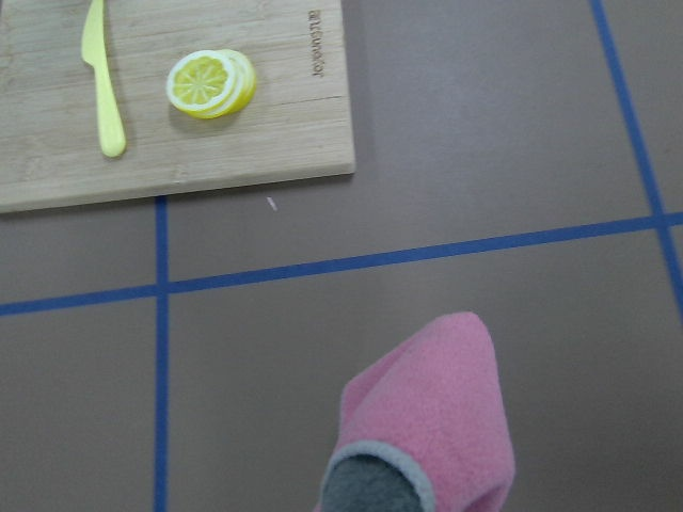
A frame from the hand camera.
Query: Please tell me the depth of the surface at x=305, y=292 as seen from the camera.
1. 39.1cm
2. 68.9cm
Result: 1.
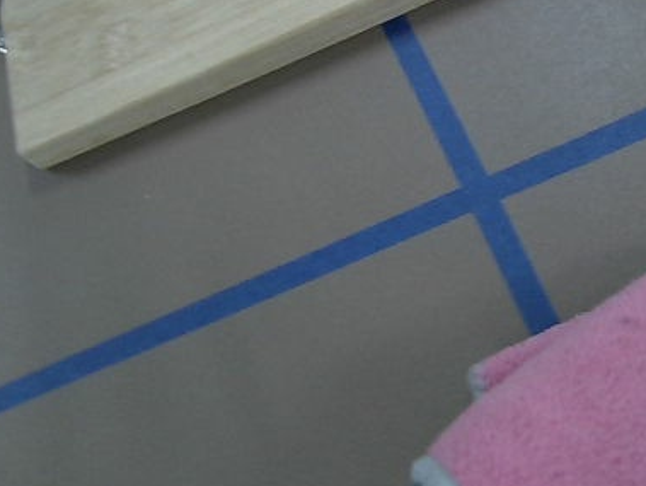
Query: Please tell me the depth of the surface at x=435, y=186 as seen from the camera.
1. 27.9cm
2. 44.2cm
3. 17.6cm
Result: 1.
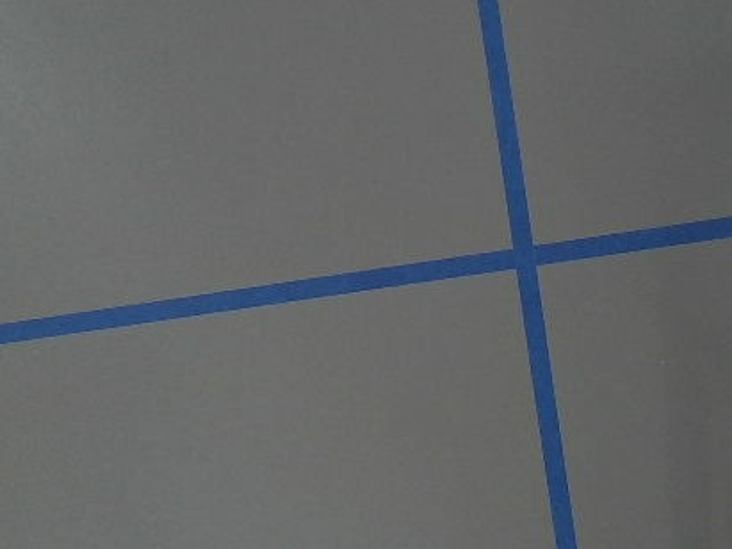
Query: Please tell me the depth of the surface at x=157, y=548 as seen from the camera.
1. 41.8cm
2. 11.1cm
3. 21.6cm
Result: 1.
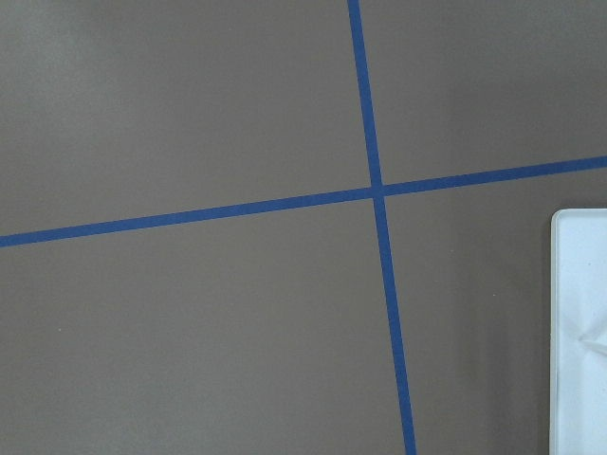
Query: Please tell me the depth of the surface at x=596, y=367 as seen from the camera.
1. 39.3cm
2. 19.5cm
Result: 1.
